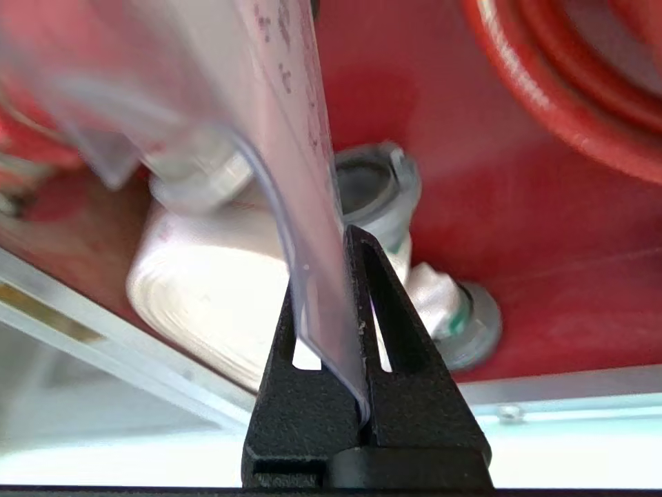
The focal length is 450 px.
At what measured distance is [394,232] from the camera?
0.338m

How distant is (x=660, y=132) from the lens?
0.235 metres

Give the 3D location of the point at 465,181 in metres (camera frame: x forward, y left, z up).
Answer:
(0.413, -0.120, 0.061)

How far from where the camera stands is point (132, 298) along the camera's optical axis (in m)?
0.370

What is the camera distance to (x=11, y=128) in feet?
0.833

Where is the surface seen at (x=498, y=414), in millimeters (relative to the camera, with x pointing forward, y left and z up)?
(411, -150, -149)

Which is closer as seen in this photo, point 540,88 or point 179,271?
point 540,88

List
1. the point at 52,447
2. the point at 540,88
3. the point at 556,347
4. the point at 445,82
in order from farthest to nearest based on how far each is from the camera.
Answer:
1. the point at 52,447
2. the point at 556,347
3. the point at 445,82
4. the point at 540,88

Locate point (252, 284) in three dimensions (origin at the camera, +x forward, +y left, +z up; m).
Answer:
(0.353, 0.064, -0.028)

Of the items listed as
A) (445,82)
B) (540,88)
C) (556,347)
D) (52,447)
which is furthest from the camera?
(52,447)

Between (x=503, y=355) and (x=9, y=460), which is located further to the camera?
(x=9, y=460)

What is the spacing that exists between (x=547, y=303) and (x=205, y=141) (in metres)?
0.409

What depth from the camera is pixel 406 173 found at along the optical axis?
0.336 metres

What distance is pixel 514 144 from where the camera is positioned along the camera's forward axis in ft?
1.242

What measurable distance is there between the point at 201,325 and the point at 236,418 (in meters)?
0.156

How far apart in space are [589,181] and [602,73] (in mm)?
211

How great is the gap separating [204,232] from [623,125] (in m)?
0.266

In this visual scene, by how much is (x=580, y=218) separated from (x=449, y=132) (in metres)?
0.177

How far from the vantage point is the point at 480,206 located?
443 mm

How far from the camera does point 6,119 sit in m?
0.249

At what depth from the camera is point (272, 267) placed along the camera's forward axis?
33.4 cm

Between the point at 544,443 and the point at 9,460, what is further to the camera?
the point at 9,460

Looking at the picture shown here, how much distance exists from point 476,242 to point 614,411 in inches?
7.70
